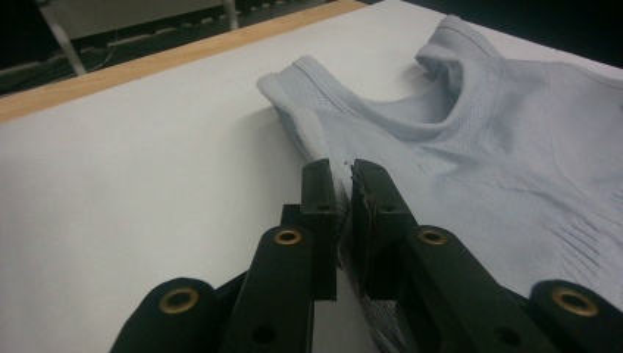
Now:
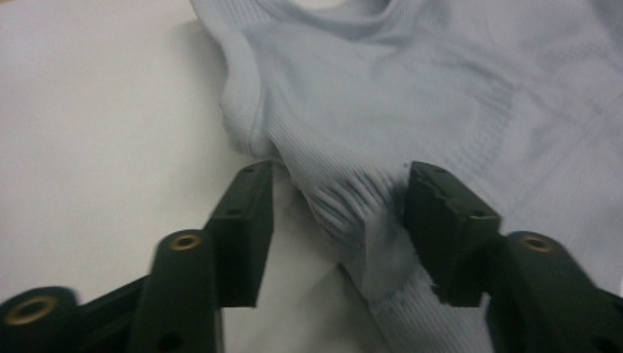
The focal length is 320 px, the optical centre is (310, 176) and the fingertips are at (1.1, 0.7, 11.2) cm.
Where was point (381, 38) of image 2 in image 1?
[441, 150]
